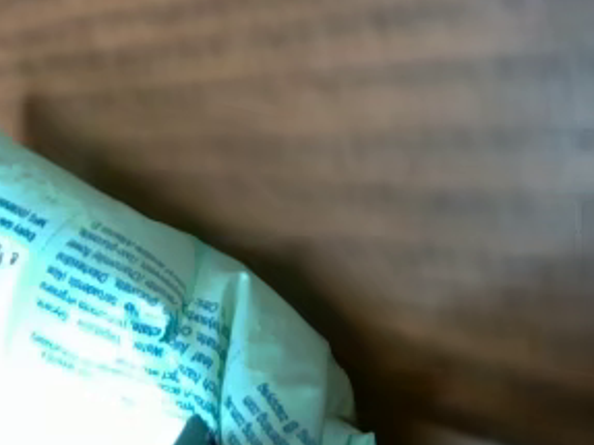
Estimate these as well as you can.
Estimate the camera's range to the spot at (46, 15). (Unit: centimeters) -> 13.2 cm
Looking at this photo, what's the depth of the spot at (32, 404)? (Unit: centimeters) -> 10.9 cm
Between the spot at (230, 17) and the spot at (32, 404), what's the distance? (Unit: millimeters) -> 71 mm
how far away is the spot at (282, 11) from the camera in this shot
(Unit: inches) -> 4.1 in
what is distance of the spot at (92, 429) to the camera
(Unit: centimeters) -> 10.4 cm
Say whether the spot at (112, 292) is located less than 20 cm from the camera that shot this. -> yes
